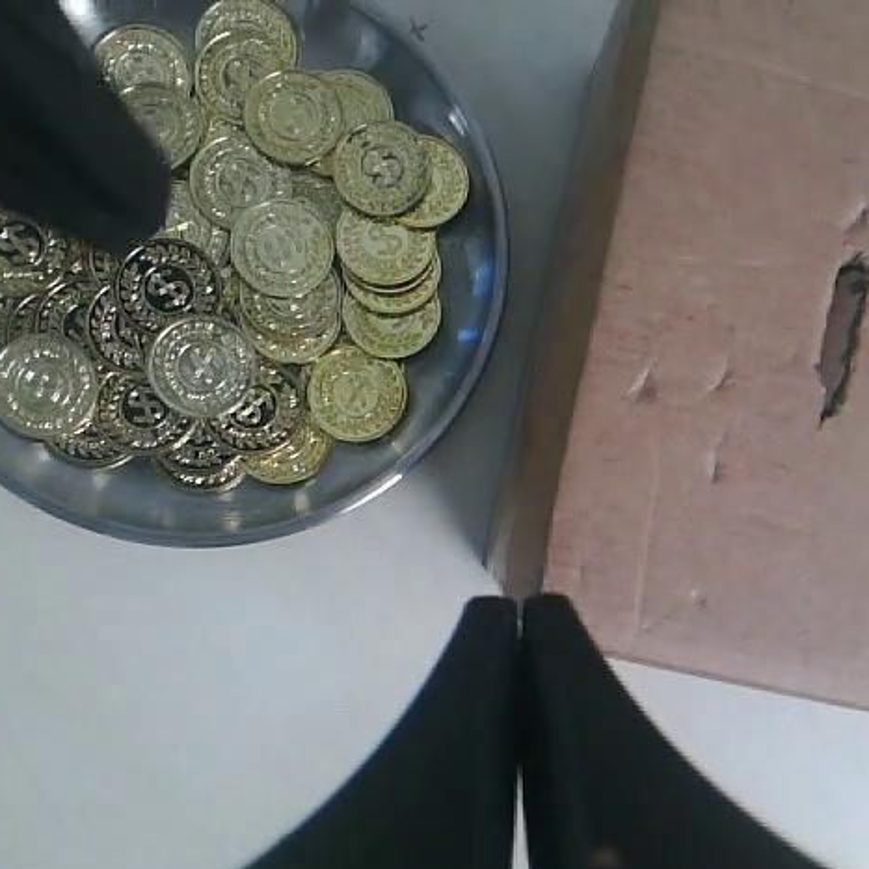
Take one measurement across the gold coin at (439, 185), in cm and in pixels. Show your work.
Physical size ≈ 3.1 cm
Endpoints: (428, 227), (450, 146)
Apparent size = √((450 − 428)² + (227 − 146)²) = 84 px
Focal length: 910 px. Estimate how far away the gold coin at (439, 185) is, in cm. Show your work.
Distance from the camera = focal length × physical size / apparent size = 910 × 3.1 / 84 = 33.6 cm
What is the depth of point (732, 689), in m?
0.339
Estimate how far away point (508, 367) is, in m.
0.336
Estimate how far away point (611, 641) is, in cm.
22.6
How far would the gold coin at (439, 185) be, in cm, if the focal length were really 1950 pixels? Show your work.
Distance from the camera = focal length × physical size / apparent size = 1950 × 3.1 / 84 = 72.0 cm
